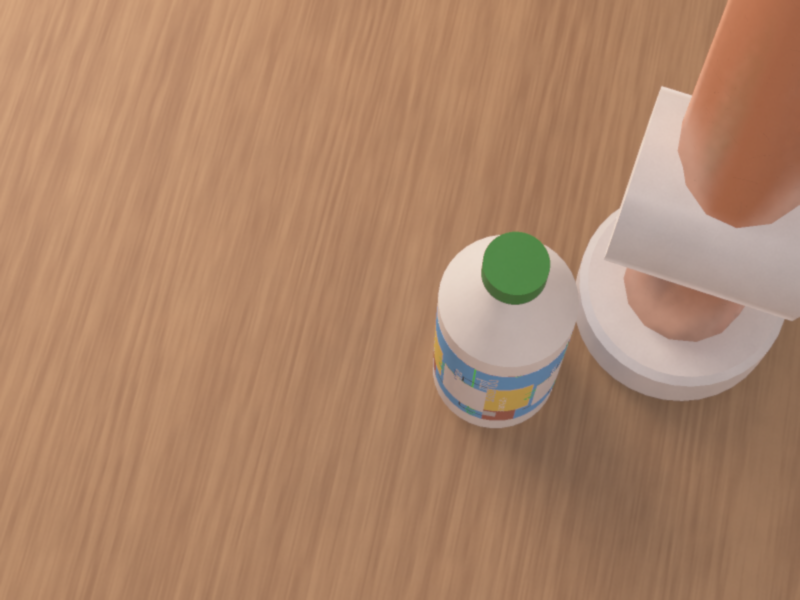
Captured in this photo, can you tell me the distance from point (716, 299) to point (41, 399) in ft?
1.172

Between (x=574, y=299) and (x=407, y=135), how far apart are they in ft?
0.643

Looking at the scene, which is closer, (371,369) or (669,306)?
(669,306)

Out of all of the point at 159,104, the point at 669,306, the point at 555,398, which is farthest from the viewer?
the point at 159,104

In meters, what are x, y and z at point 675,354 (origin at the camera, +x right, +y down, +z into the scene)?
(0.142, 0.028, 0.776)

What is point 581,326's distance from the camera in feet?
2.640

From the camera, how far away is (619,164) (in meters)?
0.851

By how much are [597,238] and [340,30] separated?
0.204 metres

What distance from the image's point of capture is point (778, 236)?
2.124ft

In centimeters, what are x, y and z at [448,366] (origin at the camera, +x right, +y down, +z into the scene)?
(2.4, 3.3, 74.1)

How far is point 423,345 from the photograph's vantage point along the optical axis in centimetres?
81.4

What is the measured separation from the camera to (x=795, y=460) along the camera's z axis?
2.602ft

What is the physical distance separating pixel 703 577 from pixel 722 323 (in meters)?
0.131

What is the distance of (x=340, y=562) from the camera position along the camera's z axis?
77.4 centimetres

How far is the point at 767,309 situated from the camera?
0.681m

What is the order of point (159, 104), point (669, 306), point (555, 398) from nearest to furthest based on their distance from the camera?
point (669, 306), point (555, 398), point (159, 104)

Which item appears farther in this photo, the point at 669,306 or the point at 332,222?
the point at 332,222

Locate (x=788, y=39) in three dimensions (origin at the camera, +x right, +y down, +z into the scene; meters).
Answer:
(0.143, -0.096, 0.551)

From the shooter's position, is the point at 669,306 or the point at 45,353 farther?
the point at 45,353

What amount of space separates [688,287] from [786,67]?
0.156 meters

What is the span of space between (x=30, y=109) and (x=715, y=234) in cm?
41.4

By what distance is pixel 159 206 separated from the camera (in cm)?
84.1

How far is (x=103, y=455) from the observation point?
793 millimetres
